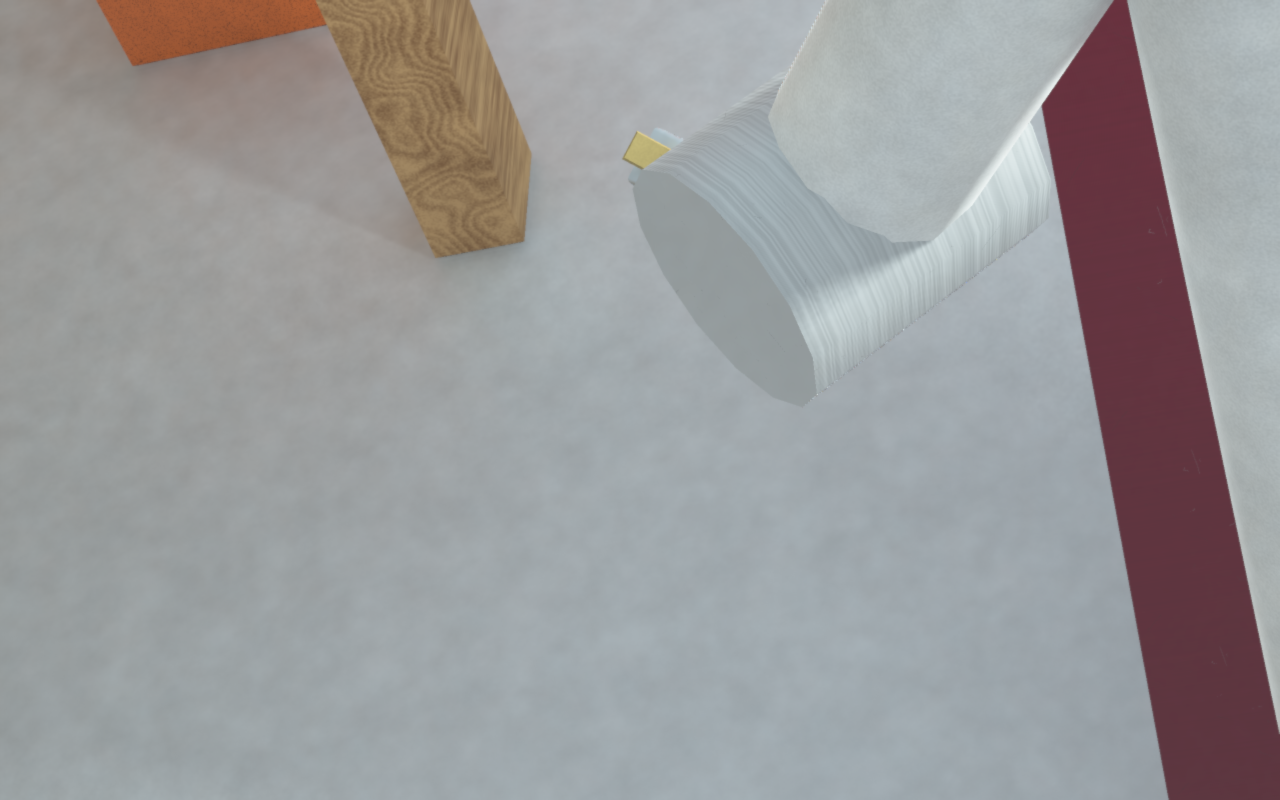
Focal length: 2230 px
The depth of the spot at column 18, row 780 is two hundred eight centimetres.
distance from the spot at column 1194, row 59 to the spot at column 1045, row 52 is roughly four centimetres
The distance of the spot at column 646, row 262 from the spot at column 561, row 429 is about twenty-three centimetres.
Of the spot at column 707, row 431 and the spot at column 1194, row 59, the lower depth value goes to the spot at column 1194, row 59.
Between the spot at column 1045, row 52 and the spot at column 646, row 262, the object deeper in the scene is the spot at column 646, row 262.
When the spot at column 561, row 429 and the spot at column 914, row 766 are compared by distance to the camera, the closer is the spot at column 914, row 766.
